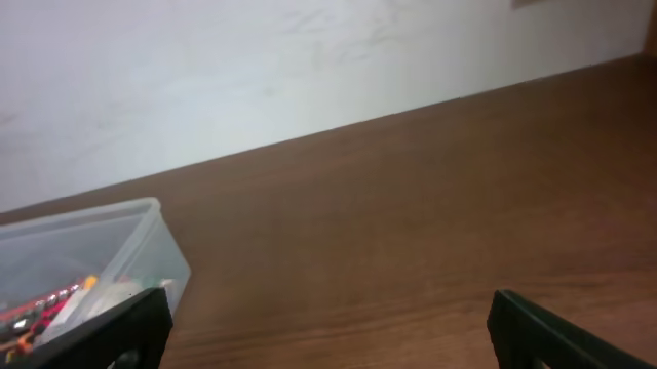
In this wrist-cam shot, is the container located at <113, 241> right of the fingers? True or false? False.
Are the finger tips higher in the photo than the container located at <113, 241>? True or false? False.
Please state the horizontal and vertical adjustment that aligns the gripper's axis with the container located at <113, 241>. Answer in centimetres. left: 24.1 and down: 14.3
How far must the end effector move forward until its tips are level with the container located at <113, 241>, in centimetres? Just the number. 23.8
